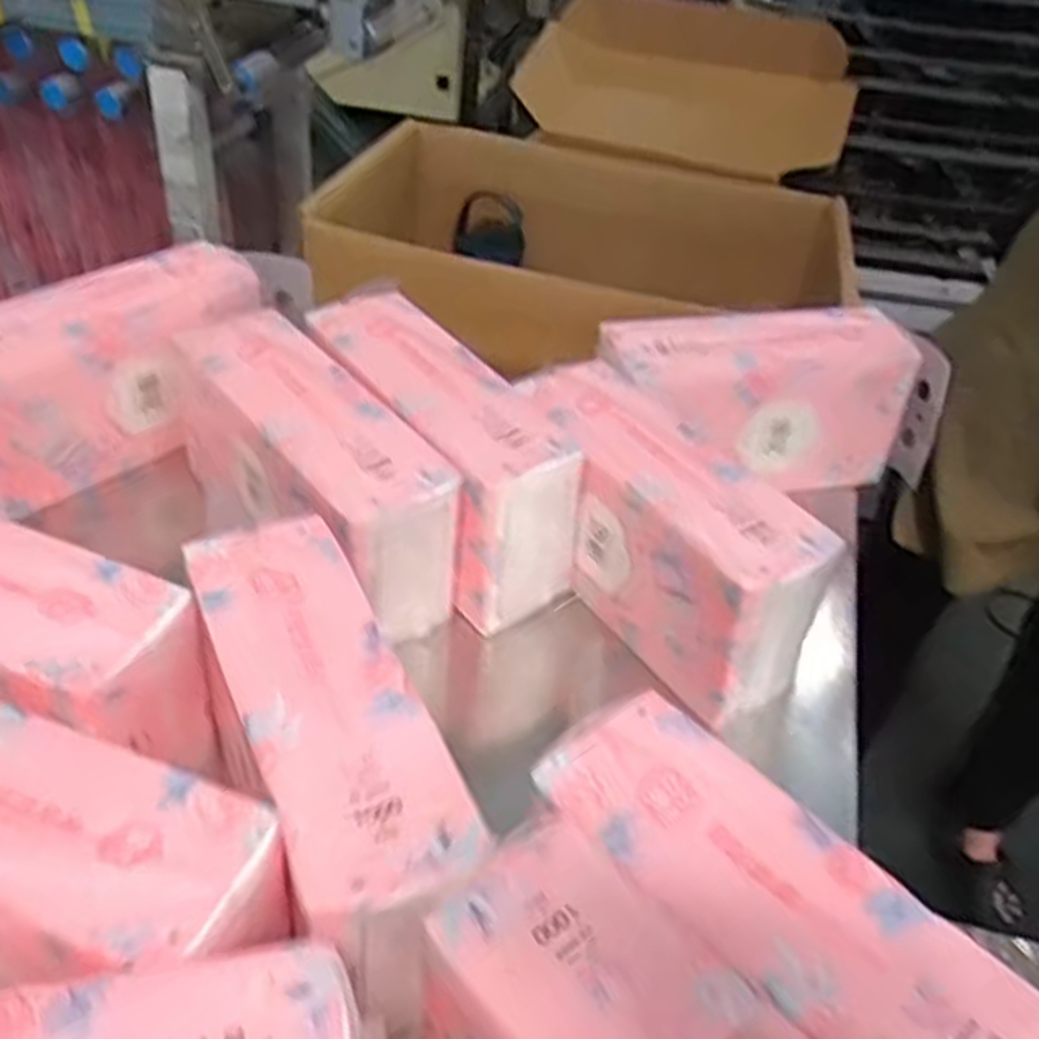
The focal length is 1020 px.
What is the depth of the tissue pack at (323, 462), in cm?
72.9
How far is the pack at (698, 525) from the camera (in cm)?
71.6
